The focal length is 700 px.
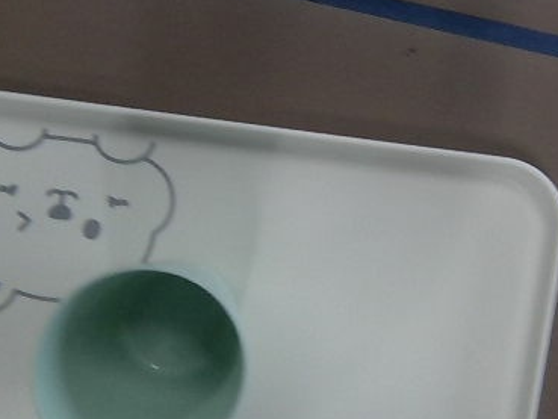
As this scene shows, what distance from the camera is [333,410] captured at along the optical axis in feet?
1.117

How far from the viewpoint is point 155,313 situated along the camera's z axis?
1.105ft

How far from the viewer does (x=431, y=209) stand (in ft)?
1.092

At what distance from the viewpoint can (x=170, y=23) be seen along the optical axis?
32.8 centimetres

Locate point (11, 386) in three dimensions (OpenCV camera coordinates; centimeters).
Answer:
(-12.6, 8.3, 33.9)

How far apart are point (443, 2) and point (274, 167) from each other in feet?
0.369

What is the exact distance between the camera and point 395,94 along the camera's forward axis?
0.331 m

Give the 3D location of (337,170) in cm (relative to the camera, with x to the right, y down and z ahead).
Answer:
(2.8, -1.9, 33.1)

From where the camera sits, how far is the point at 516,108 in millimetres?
331

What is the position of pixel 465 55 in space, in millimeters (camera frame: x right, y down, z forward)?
(89, -74, 329)

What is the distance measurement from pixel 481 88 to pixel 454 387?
0.146 metres

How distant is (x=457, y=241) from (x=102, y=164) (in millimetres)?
173

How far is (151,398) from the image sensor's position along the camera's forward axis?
13.34 inches

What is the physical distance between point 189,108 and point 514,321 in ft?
0.615

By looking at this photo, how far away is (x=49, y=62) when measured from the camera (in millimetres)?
330

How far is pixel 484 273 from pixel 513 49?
10.9cm

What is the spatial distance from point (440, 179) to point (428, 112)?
0.106 feet

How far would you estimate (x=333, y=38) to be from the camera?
32.9cm
